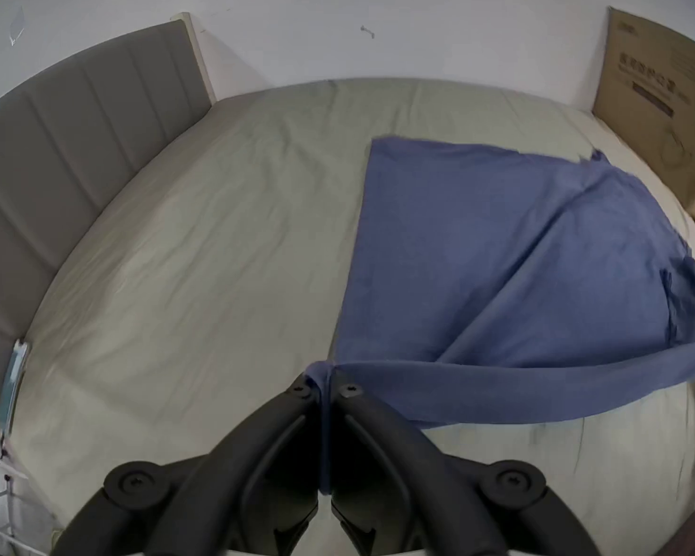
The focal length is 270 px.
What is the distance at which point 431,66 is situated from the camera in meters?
0.67

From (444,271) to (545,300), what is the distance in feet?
0.34

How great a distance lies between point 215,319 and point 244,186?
223 millimetres

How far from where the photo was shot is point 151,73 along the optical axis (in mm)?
435

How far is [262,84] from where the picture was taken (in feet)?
2.47

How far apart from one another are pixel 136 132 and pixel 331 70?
0.63 m

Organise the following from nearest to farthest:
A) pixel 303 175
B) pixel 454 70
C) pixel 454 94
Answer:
pixel 303 175 < pixel 454 94 < pixel 454 70

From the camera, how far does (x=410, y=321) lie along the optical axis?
0.21m

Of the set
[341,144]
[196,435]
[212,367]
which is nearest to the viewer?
[196,435]

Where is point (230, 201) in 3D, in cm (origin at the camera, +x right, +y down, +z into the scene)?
(-16.4, -10.7, 34.5)

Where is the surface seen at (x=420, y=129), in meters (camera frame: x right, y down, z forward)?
(0.139, -0.271, 0.439)

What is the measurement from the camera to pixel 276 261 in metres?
0.27

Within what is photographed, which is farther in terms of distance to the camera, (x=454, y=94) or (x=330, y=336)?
(x=454, y=94)

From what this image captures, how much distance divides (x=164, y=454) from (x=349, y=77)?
1.01 metres

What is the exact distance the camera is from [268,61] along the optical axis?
26.94 inches

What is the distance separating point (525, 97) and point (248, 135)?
873 mm

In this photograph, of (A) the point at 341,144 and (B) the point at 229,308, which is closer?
(B) the point at 229,308

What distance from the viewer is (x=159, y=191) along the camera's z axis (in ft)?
1.30

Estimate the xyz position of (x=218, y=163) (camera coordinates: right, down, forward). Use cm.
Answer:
(-23.5, -20.9, 42.5)

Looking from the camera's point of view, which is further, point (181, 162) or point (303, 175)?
point (181, 162)

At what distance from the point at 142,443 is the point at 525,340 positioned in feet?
1.10

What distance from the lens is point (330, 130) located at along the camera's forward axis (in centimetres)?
45.7

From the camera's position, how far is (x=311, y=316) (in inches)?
9.14
